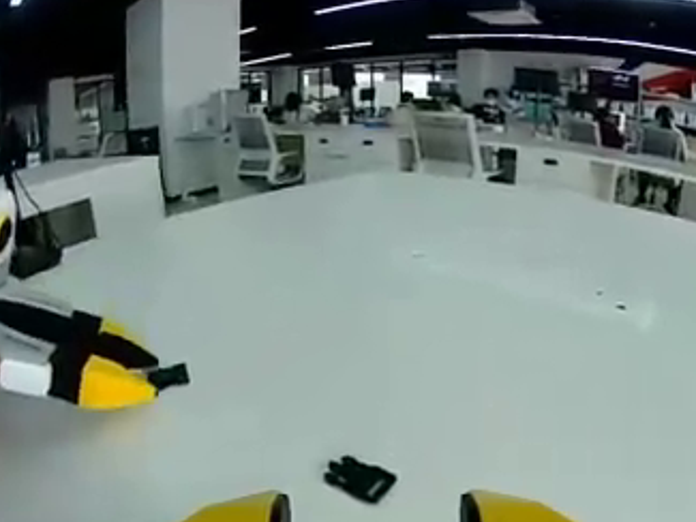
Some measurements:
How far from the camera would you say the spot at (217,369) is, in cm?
29.4cm
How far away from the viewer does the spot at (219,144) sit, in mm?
3938mm
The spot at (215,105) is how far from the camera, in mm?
4080mm
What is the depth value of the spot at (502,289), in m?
0.404m
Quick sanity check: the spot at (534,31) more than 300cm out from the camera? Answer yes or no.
Yes
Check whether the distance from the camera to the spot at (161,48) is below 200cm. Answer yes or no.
No
